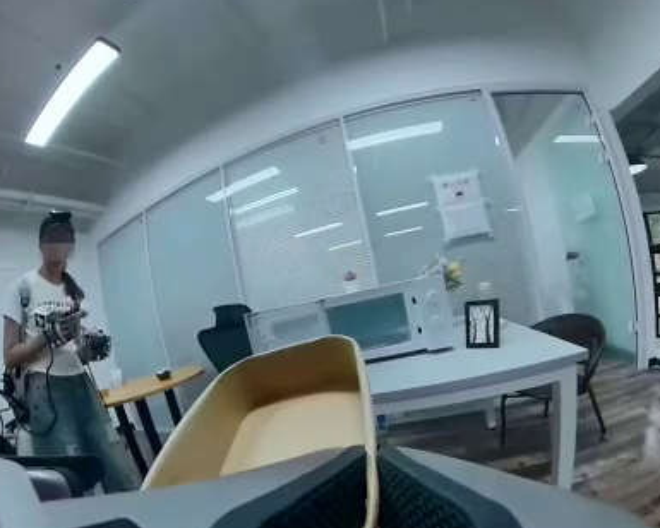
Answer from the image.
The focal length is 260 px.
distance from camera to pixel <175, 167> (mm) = 2424
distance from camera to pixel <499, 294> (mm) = 1503
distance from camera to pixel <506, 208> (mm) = 1544
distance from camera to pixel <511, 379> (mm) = 469
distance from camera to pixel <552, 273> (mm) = 1966
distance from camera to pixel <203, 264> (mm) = 2227
